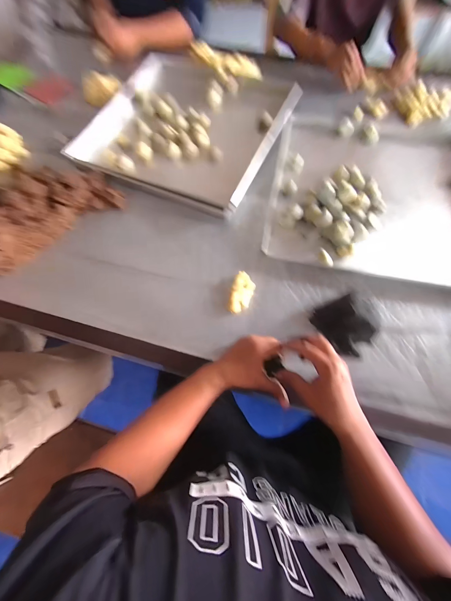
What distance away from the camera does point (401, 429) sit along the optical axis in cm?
45.3

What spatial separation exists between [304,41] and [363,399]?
4.090 feet

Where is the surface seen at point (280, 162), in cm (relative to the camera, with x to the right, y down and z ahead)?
(15.0, -37.5, 64.1)

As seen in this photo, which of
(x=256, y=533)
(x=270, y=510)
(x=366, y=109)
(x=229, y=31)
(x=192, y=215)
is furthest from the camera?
(x=229, y=31)

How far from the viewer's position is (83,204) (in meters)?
0.612

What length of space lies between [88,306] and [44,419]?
33.9cm

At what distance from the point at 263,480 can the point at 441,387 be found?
1.278 ft

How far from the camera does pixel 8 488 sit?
0.592 m

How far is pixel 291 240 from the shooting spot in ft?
1.891

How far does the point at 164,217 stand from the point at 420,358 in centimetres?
66.4

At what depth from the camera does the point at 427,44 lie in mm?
1247

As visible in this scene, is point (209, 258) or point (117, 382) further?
point (117, 382)

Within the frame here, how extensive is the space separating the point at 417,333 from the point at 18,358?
1.007m

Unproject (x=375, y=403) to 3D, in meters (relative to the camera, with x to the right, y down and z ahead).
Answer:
(0.284, 0.196, 0.448)

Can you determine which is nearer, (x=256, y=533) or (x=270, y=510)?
(x=256, y=533)

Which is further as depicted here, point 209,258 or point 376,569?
point 209,258

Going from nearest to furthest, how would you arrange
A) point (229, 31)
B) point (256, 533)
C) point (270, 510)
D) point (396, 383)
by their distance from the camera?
point (256, 533)
point (270, 510)
point (396, 383)
point (229, 31)

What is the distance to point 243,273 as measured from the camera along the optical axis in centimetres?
53.9

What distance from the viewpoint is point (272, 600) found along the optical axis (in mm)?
175

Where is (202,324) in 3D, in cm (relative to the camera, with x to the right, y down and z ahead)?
(-5.2, 5.4, 52.4)

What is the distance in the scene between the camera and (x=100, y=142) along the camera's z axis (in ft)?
2.395

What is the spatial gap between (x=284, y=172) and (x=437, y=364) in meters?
0.568

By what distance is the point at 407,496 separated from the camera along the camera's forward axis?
332mm
